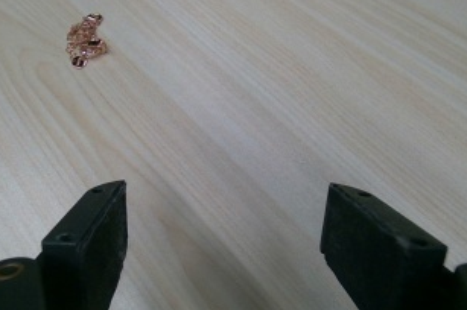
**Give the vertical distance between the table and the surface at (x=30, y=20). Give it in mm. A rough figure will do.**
0

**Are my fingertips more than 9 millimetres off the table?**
yes

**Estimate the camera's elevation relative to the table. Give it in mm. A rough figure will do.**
132

